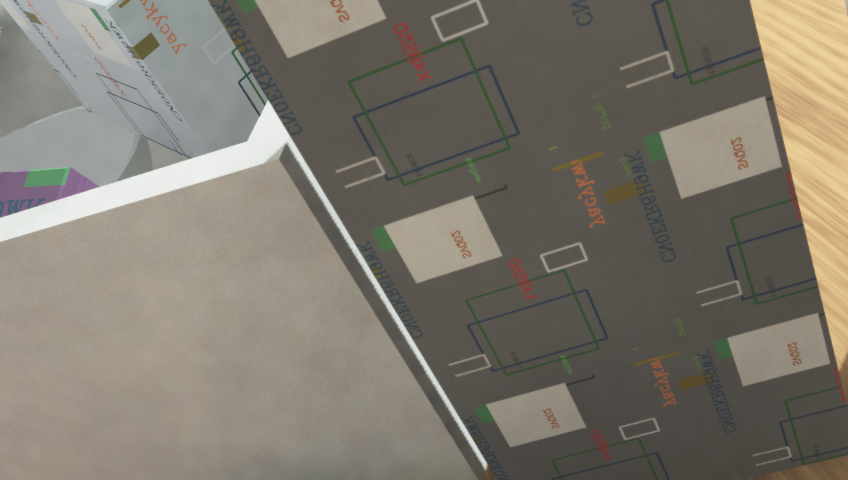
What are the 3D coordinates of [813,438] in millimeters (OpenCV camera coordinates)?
(93, 47, 225)

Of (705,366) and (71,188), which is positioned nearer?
(705,366)

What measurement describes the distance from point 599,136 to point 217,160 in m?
0.088

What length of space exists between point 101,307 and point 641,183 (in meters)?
0.141

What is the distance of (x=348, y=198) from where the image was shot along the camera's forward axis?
185 millimetres

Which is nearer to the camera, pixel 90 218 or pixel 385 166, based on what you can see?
pixel 385 166

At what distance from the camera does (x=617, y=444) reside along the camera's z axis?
0.228m

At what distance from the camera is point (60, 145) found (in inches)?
19.12

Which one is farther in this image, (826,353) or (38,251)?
(38,251)

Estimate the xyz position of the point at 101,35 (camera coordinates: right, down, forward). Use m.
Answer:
(-0.115, -0.073, 0.335)

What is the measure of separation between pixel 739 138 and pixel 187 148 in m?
0.247

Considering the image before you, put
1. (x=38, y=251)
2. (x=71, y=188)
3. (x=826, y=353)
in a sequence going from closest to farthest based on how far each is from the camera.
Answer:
(x=826, y=353) → (x=38, y=251) → (x=71, y=188)

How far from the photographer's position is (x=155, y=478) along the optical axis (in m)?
0.288

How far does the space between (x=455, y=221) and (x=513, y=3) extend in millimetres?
47

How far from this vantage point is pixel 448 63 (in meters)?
0.167

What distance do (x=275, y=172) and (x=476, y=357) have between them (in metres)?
0.061

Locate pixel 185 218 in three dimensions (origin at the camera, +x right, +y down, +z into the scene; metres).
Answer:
(-0.055, -0.005, 0.216)

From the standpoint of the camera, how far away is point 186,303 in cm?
23.5

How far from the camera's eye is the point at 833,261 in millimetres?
277

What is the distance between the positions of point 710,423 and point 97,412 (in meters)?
0.169

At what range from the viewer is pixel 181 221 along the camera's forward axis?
0.712 feet

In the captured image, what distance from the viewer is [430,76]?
6.63 inches

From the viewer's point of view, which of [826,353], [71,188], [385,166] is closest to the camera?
[385,166]
